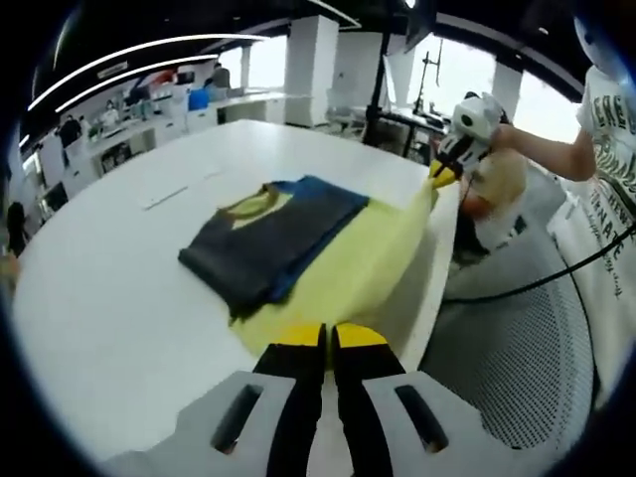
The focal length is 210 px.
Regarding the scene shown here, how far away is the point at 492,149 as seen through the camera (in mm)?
245

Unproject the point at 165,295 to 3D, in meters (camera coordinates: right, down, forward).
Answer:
(-0.219, 0.083, 0.216)

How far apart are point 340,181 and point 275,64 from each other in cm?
533.1

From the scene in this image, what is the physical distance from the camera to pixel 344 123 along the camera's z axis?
304.8 centimetres

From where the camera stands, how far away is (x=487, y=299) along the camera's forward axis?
190mm

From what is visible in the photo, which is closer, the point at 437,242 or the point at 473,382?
the point at 473,382

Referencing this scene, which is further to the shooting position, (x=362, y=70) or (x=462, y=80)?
(x=362, y=70)

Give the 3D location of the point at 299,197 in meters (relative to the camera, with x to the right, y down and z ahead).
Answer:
(-0.054, -0.073, 0.410)

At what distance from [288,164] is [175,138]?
2.039 metres

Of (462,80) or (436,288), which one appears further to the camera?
(462,80)

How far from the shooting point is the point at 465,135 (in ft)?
0.882

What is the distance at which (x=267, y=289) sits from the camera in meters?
0.239

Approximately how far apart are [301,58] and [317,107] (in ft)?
3.984

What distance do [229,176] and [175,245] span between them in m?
0.253

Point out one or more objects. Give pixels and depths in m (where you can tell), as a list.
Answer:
- white table [109,288]
- yellow garment [343,278]: 0.278 m

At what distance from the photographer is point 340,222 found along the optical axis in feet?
1.203

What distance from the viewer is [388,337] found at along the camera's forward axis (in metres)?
0.216

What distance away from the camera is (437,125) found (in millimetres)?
692
